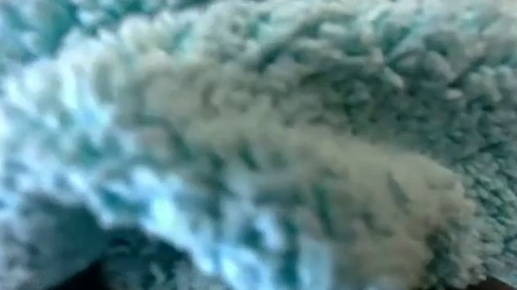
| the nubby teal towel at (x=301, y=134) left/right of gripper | Left |
